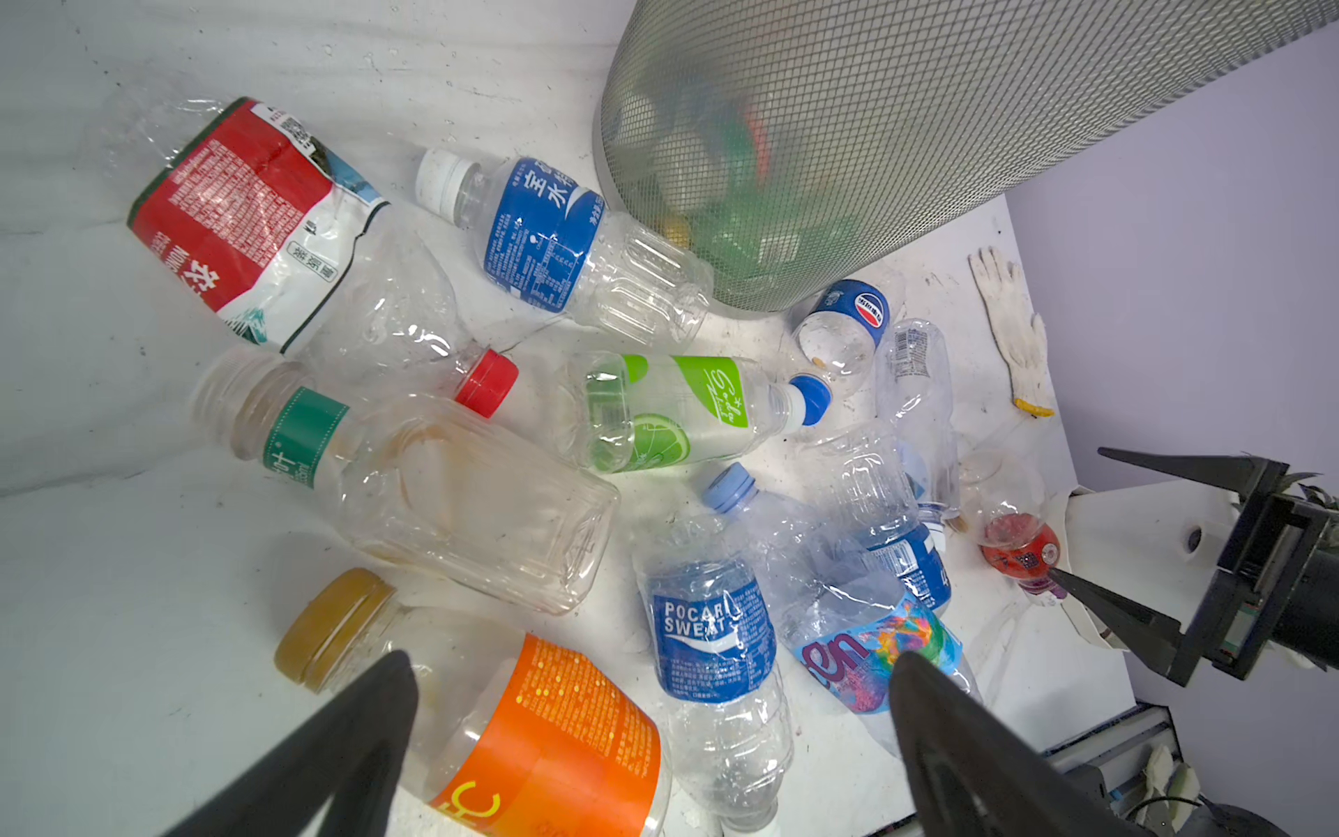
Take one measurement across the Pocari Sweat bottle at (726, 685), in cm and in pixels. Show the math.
Actual size ≈ 5.8 cm
Edges: (670, 696), (779, 676)
Apparent size = √((779 - 670)² + (696 - 676)²) = 111 px
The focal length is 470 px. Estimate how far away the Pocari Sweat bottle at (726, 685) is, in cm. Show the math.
Depth = focal length · actual size / apparent size = 470 · 5.8 / 111 = 24.6 cm
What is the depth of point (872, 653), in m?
0.270
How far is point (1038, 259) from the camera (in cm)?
71.6
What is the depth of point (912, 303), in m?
0.496
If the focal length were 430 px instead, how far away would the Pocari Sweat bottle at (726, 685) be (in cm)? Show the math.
Depth = focal length · actual size / apparent size = 430 · 5.8 / 111 = 22.5 cm
